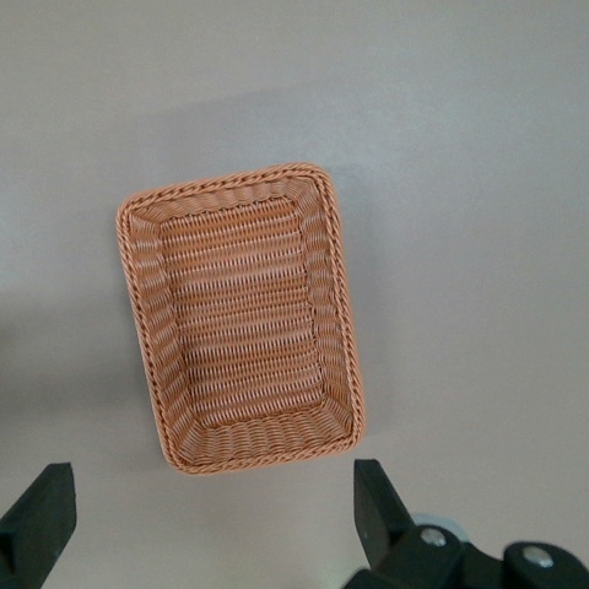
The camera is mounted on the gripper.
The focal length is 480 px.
[request] What's the approach-axis offset to the basket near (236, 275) from the fingertips? Measure in centimeters.
[reply] 43.4
[request] distance left right from fingers to the basket? Measure in centimeters. Use signs: + is left.
[reply] -0.3
[request] which way in the cam pic up or down so the jaws face the basket
[reply] up
